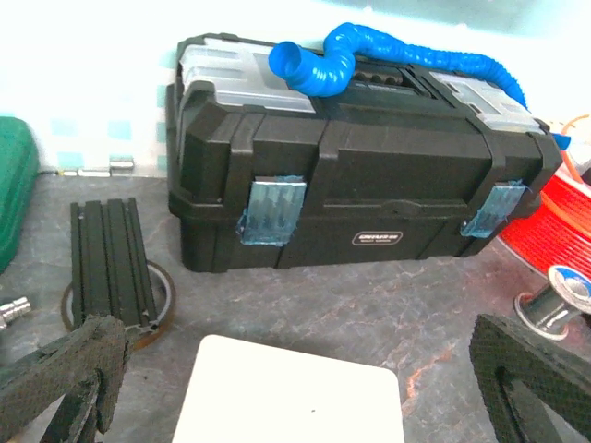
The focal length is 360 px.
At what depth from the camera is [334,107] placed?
311 mm

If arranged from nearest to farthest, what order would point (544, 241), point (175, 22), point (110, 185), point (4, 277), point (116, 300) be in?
1. point (116, 300)
2. point (4, 277)
3. point (175, 22)
4. point (110, 185)
5. point (544, 241)

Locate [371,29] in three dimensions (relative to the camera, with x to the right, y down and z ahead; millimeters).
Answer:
(80, -224, 407)

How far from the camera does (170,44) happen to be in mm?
407

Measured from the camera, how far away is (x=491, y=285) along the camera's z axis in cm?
46.6

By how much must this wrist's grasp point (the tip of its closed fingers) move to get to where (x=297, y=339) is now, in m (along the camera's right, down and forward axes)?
(-0.004, 0.077, 0.254)

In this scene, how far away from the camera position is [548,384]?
0.066 m

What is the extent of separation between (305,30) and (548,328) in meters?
0.464

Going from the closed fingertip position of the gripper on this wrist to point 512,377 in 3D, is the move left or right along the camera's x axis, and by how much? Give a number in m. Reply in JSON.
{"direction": "right", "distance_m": 0.046}

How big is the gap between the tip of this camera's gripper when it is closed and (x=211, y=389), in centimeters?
16.4

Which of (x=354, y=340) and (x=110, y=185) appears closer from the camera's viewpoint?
(x=354, y=340)

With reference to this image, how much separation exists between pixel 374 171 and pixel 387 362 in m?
0.187

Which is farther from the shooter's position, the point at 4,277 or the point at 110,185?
the point at 110,185

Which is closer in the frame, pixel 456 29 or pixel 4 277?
pixel 4 277

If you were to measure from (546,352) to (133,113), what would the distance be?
48.8cm

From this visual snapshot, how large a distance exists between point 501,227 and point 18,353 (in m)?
0.502

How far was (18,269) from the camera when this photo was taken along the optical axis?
33.5 centimetres

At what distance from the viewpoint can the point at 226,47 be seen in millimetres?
352

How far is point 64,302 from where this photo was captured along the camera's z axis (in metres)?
0.309

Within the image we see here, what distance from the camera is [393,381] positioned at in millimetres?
264

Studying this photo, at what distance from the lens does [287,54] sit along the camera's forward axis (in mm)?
249

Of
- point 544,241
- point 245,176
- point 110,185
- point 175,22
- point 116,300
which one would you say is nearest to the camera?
point 245,176

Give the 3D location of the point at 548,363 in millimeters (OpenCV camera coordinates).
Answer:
(47, 26, 68)

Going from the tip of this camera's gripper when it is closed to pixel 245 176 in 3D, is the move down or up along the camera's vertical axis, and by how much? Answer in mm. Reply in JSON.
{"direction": "up", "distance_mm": 71}

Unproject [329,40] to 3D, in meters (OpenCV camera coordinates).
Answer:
(0.026, -0.176, 0.339)

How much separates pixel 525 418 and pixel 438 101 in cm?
35.9

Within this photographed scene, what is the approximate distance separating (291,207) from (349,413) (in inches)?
6.42
